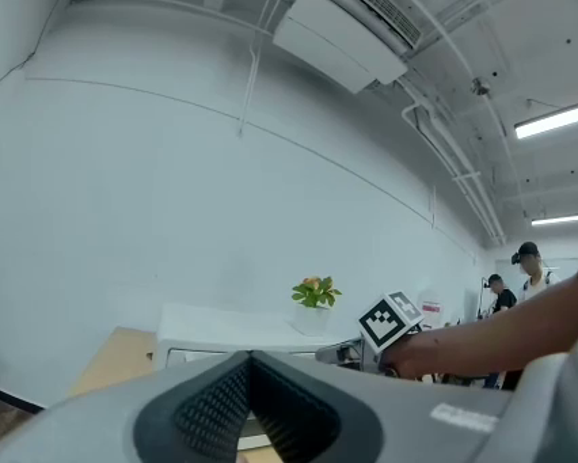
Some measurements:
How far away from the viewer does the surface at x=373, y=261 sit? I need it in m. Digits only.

1.76

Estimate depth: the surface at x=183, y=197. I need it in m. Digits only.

1.03

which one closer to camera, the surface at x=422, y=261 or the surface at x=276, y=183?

surface at x=276, y=183

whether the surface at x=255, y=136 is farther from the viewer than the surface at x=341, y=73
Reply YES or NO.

NO.

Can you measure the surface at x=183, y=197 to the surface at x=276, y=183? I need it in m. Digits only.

0.60

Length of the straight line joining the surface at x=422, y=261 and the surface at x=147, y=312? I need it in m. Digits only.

2.71

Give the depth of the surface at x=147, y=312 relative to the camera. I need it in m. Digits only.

0.84

